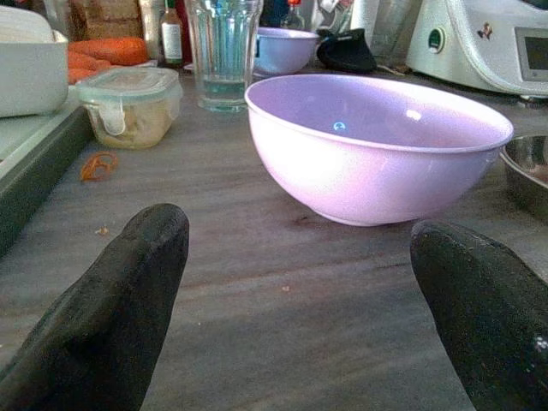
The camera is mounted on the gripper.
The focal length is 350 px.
what depth is the point at (19, 83) at
Report lengths in centimeters.
About 23.1cm.

Estimate depth: the point at (482, 167). Report lengths in centimeters.
Around 15.4cm.

Looking at this photo, would you say the point at (118, 266) is nearer to the camera than the point at (258, 289)?
yes

What's the z-distance of the point at (452, 338) from the camera? Report lengths in centimeters.
The depth is 8.0cm.

camera to the point at (121, 42) distance pls
Report lengths in centimeters.
Its depth is about 51.6cm.

What's the depth of the point at (521, 282) in this frame? Report lengths in centimeters.
Roughly 6.5cm from the viewpoint.

